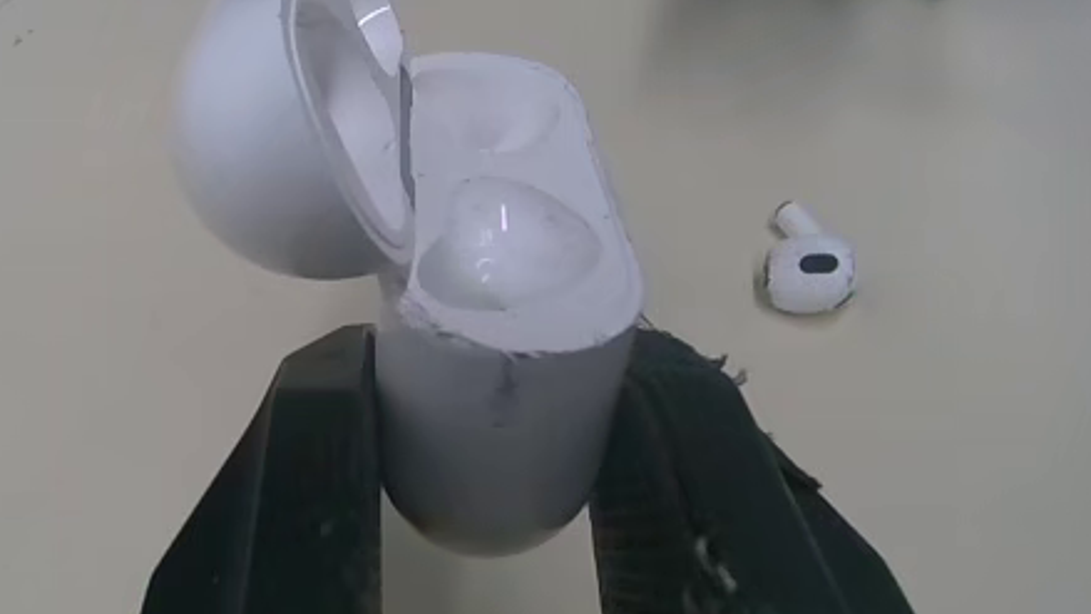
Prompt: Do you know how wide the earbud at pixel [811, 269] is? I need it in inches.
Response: Best guess: 0.6 inches.

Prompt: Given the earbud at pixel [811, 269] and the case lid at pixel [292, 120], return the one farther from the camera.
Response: The earbud is the more distant one.

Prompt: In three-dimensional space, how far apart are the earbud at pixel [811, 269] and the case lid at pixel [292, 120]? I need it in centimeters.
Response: Close to 15.3 centimeters.

